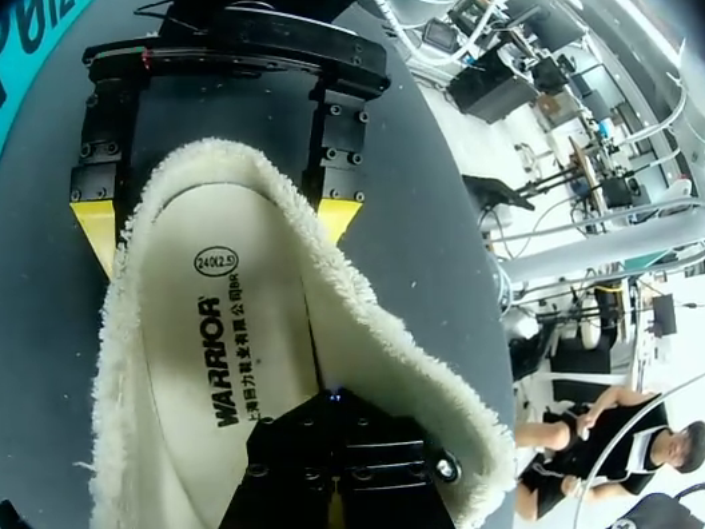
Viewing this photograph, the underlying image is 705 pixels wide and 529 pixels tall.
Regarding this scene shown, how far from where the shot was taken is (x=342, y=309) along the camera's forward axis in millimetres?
95

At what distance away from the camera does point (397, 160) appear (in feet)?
0.641

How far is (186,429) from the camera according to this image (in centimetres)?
8.1

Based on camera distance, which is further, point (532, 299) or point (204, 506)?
point (532, 299)

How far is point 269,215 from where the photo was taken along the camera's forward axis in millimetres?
107

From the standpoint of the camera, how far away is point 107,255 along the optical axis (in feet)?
0.237

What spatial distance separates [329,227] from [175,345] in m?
0.077

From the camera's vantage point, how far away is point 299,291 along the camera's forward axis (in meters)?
0.109

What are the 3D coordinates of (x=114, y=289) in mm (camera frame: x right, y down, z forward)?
(-74, 5, 64)

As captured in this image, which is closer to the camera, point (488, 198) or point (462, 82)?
point (488, 198)

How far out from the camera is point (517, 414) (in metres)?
1.310

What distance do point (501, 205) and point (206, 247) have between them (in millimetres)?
1196

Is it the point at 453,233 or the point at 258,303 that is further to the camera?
the point at 453,233

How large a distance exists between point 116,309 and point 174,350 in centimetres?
3.1

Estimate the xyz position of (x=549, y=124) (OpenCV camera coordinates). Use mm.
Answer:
(3317, -2465, 3463)

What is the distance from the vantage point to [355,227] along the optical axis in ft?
0.537

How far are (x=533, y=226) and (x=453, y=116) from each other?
1033mm

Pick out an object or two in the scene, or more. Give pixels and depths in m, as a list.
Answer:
- printed white insole (198, 351): 0.090 m
